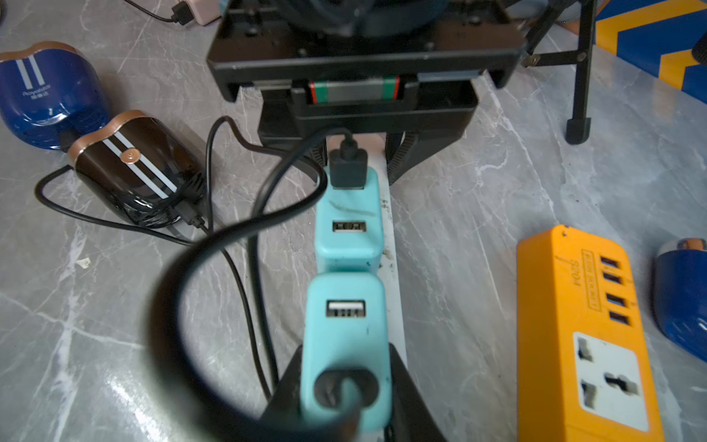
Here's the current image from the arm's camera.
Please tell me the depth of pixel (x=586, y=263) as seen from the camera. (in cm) About 14.9 centimeters
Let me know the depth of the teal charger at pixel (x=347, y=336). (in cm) About 7.2 centimeters
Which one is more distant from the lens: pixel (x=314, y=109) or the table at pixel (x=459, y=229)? The table at pixel (x=459, y=229)
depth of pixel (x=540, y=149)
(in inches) About 8.9 inches
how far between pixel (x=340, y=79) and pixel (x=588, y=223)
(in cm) About 23.4 centimeters
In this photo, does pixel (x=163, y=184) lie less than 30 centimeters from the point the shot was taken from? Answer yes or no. Yes
